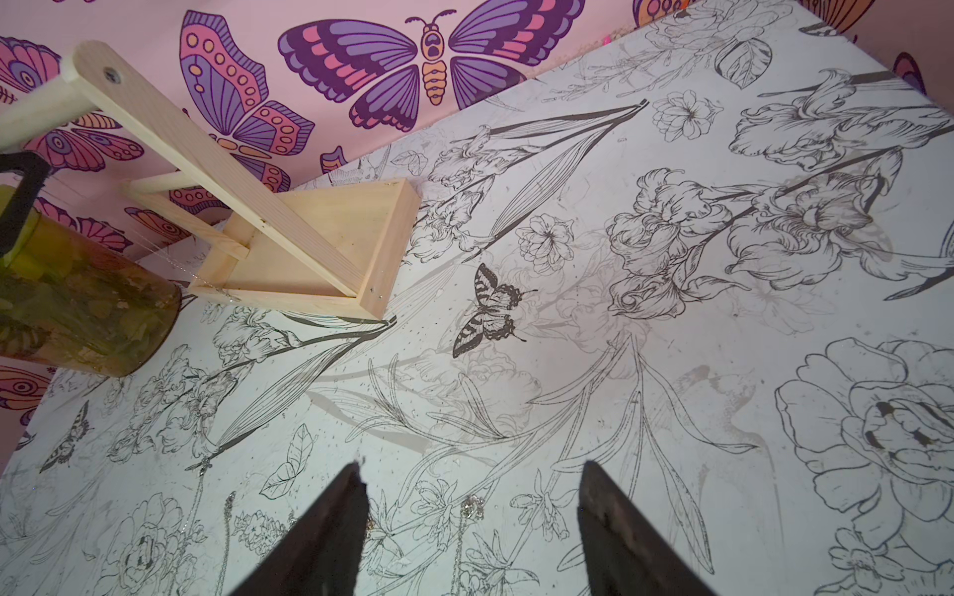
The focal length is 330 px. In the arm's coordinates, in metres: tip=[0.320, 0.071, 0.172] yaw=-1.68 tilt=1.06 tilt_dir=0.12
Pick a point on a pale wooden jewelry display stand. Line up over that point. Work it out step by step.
Pale wooden jewelry display stand: at (306, 249)
Where the gripper would land: (563, 501)
Error right in the picture ≈ -0.167 m
Error up in the picture ≈ 0.167 m
Picture right, in the arm's axes = (cos(yaw), sin(yaw)) = (cos(-1.68), sin(-1.68)) = (-0.109, -0.994)
Picture up, in the arm's axes = (-sin(yaw), cos(yaw)) = (0.994, -0.109)
Move = error right × picture right + error up × picture up = -0.167 × (-0.109, -0.994) + 0.167 × (0.994, -0.109) = (0.184, 0.148) m
Target = tip + move = (0.320, 0.071) + (0.184, 0.148) = (0.504, 0.219) m
Distance to move = √(0.184² + 0.148²) = 0.236 m
Lined up already (within 0.02 m)? 0.236 ≥ 0.02, so no
